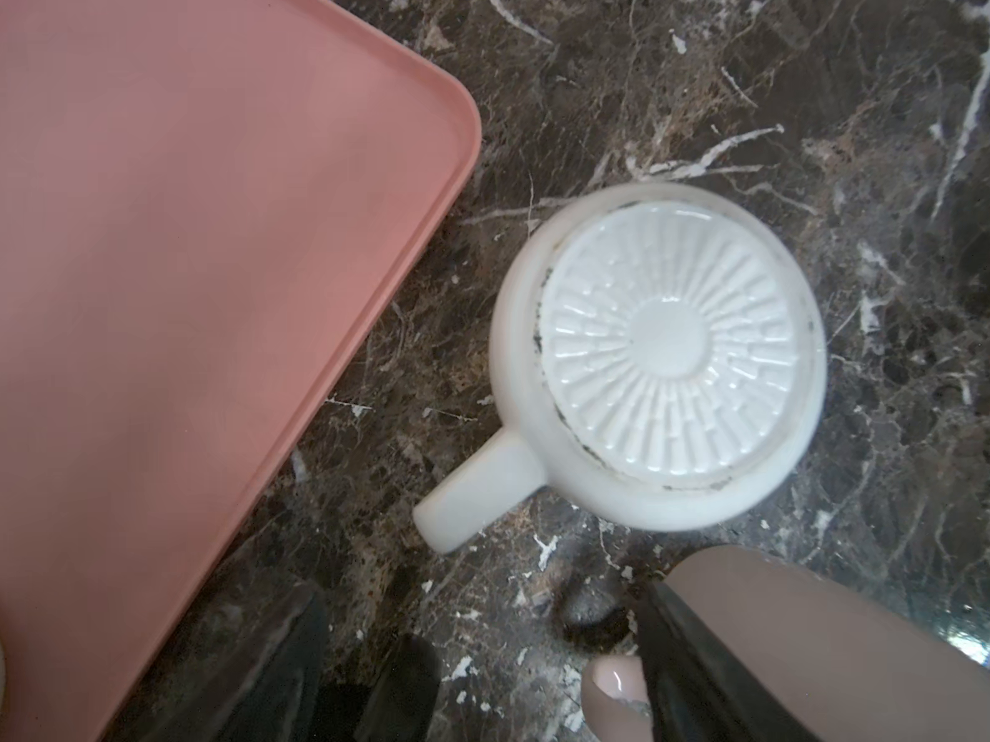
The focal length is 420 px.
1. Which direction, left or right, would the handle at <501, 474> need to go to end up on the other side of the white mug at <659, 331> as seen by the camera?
right
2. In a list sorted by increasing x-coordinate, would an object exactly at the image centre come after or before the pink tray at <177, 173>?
after
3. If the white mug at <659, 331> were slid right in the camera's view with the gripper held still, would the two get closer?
no
